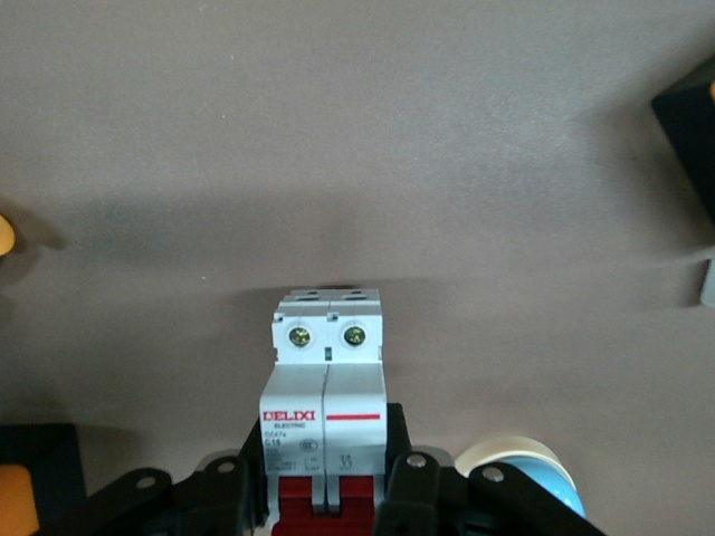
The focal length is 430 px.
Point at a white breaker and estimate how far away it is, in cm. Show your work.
Pixel: (324, 399)
Edge pixels: (261, 408), (386, 401)
Size in the image = √((386 - 261)² + (408 - 401)²) = 125 px
Physical size ≈ 3.8 cm
Depth = focal length · physical size / size in the image = 430 · 3.8 / 125 = 13.1 cm
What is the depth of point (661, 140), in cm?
18.4
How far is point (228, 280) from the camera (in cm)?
19.1
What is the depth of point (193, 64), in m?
0.17
